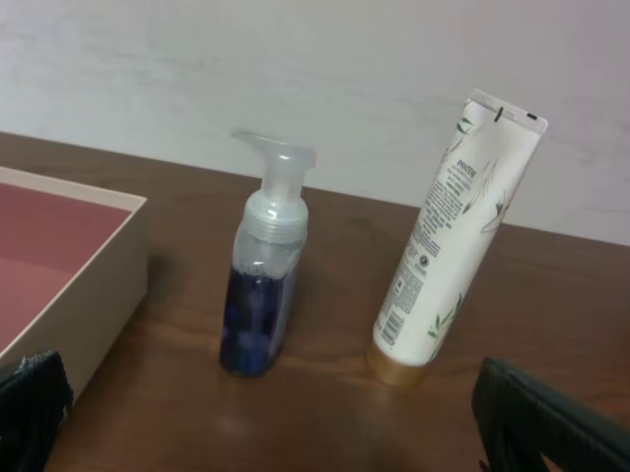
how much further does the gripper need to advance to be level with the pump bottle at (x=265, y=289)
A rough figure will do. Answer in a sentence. The approach-axis offset between the TCP and the pump bottle at (x=265, y=289) is 16 cm.
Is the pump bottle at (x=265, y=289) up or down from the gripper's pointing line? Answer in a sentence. To aim directly at the pump bottle at (x=265, y=289), the end effector must shift, in its own frame, down.
